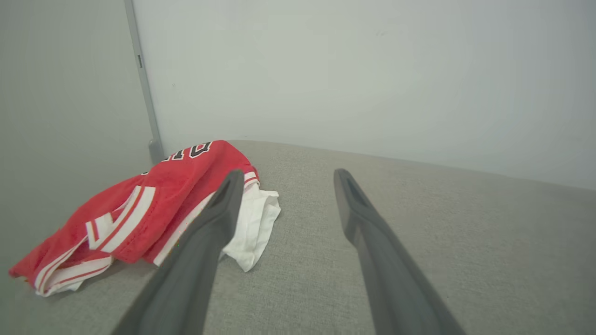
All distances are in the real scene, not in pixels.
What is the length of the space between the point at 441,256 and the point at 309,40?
1.828ft

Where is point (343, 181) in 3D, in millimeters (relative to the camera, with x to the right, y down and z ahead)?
(19, 9, 94)

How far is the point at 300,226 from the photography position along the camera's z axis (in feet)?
0.949

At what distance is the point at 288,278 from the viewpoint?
229 mm

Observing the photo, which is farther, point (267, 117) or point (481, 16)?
point (267, 117)

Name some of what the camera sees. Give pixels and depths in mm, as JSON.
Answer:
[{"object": "garment", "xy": [153, 210], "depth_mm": 230}]

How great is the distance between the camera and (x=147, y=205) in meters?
0.231

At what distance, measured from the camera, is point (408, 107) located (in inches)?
23.92

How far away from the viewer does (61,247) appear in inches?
9.48

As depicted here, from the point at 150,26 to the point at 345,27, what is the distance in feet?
1.881

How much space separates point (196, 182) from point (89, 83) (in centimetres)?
57.8

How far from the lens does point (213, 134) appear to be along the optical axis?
77.7 cm

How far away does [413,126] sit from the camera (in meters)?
0.627

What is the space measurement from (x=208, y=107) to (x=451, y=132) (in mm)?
724

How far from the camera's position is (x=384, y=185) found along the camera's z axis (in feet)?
1.257

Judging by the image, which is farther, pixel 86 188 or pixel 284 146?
pixel 86 188

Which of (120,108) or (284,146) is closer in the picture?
(284,146)

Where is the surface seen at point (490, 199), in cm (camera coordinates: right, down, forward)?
(31.9, 6.6, 36.2)
